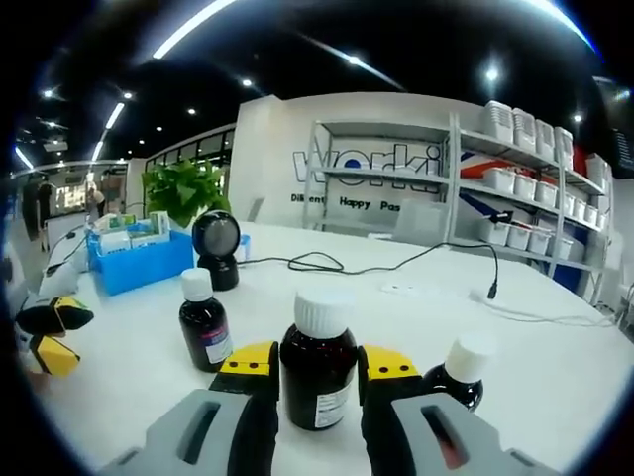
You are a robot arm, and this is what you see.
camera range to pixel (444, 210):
5.0 feet.
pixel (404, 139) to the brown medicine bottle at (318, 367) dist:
9.0 feet.
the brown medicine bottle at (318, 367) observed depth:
0.3 feet.
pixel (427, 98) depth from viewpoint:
6.6 feet.
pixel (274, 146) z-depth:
9.6 feet.
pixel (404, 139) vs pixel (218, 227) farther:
Pixel (404, 139).
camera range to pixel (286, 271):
1.5 feet.
